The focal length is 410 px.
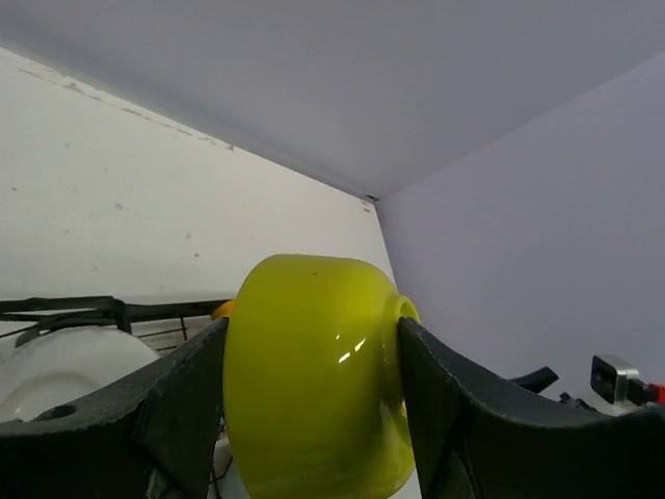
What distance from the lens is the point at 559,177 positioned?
831 millimetres

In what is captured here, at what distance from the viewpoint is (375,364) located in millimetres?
128

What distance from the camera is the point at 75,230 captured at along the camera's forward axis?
0.41m

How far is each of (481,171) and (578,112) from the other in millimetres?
219

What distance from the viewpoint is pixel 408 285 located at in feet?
3.28

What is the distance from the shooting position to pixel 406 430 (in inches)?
5.38

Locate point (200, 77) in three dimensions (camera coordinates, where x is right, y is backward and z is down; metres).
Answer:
(-0.193, -0.558, -0.243)

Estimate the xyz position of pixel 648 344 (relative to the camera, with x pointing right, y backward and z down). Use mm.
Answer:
(550, -711, 163)

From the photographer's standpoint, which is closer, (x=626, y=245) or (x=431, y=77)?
(x=431, y=77)

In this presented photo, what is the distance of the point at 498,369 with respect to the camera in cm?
85.2

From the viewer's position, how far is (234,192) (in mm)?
624

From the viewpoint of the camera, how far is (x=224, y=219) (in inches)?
23.06

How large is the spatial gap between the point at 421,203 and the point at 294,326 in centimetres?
92.1

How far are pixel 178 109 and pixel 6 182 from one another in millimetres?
270

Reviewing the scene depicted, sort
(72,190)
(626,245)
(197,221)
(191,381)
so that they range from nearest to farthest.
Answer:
1. (191,381)
2. (72,190)
3. (197,221)
4. (626,245)

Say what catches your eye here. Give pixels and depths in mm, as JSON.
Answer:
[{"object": "bowl", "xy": [313, 375], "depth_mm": 121}]

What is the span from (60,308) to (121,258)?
0.19 meters

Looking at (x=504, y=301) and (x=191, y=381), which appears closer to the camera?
(x=191, y=381)
